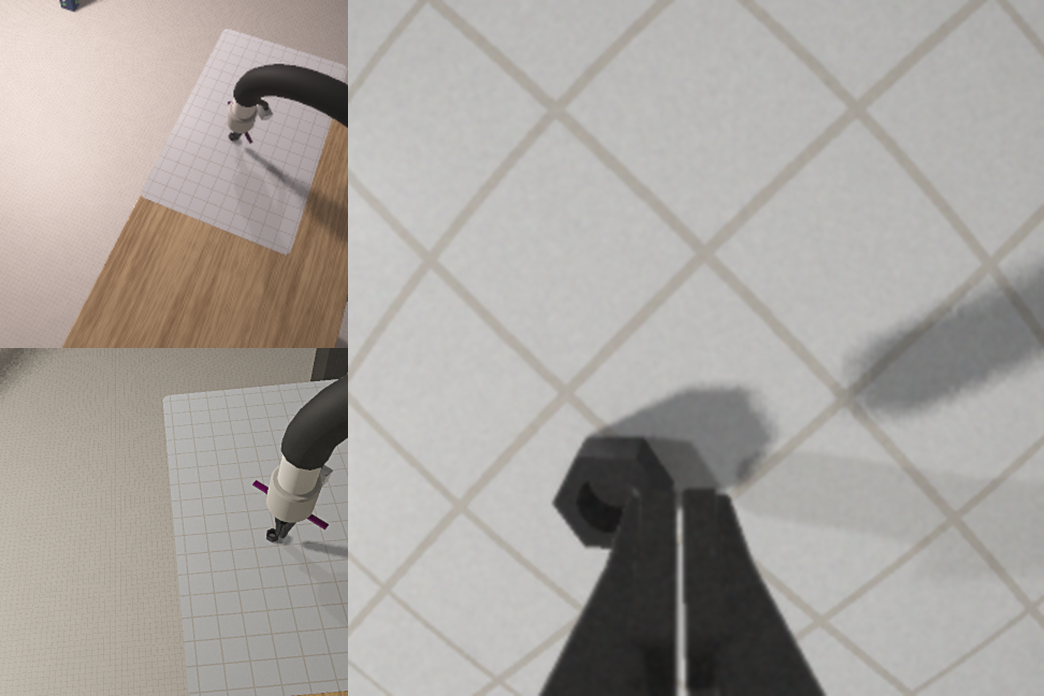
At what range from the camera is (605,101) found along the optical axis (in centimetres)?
10.1

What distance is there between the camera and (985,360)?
0.109 m

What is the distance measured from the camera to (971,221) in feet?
0.336

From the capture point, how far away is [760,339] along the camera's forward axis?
110mm

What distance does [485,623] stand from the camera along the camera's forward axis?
0.429 ft

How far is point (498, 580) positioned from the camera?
12.7 centimetres

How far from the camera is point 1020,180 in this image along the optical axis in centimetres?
10.0

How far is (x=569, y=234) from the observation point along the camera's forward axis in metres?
0.107

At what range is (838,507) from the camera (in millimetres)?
118
